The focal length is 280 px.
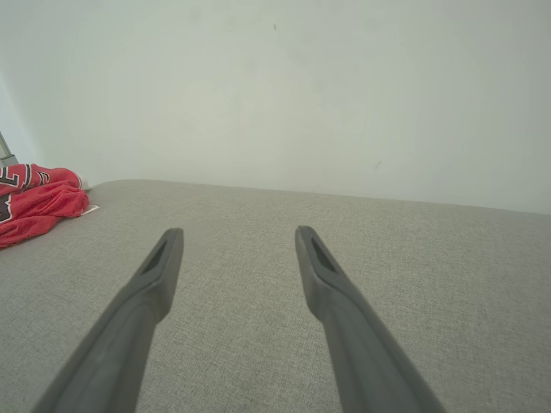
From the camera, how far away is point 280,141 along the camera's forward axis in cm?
59.1

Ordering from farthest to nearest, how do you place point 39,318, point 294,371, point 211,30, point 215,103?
point 215,103 → point 211,30 → point 39,318 → point 294,371

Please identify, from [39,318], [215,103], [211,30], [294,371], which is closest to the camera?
[294,371]

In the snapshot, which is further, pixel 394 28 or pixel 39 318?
pixel 394 28

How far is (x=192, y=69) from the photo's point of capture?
0.600 meters

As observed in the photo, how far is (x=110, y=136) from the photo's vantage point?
2.519 feet

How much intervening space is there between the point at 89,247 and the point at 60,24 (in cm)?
68.9

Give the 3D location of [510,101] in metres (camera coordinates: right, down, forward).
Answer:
(0.337, -0.150, 0.434)

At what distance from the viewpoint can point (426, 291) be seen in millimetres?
229

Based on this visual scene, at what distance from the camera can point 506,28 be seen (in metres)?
0.406

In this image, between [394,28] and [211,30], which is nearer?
[394,28]

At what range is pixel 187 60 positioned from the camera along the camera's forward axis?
59.5 centimetres

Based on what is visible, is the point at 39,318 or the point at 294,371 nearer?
the point at 294,371

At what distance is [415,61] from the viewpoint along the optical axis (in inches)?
18.08

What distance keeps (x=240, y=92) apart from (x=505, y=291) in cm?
52.6

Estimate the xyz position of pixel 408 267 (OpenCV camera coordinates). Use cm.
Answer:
(11.7, 5.4, 25.6)

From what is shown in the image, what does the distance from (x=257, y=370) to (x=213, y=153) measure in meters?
0.551

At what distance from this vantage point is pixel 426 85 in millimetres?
465

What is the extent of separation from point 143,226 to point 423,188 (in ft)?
1.538

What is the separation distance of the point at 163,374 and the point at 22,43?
3.455 ft

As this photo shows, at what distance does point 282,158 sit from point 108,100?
49.7cm

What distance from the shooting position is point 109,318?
0.214ft

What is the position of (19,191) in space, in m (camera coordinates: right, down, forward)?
(-0.382, -0.025, 0.384)
